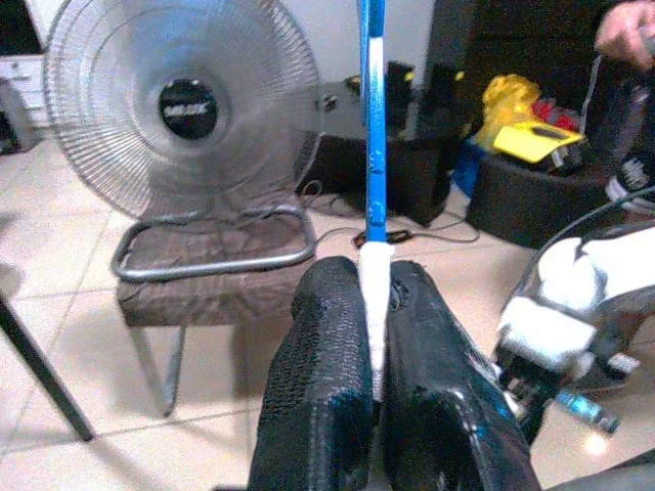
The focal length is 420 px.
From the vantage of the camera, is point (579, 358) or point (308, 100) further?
point (308, 100)

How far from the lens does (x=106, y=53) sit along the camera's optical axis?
0.658 m

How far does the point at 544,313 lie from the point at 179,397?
0.979m

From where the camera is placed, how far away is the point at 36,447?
36.99 inches

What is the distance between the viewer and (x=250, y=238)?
946 mm

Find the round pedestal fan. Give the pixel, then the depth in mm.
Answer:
(184,107), 705 mm

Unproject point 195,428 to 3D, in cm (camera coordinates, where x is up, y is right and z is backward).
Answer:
(-43.0, -32.5, -99.0)

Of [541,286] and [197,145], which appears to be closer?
[541,286]

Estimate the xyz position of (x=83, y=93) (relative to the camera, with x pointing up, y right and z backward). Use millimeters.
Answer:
(254, -405, -669)

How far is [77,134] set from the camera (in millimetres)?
704

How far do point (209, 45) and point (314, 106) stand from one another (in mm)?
208

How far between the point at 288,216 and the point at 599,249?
0.791m

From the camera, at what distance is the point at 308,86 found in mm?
752

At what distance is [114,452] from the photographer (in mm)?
936

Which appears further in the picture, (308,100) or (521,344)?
(308,100)

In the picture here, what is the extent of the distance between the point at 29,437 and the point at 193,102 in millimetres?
864

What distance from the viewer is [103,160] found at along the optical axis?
732 millimetres

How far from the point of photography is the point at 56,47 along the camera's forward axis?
0.641 metres
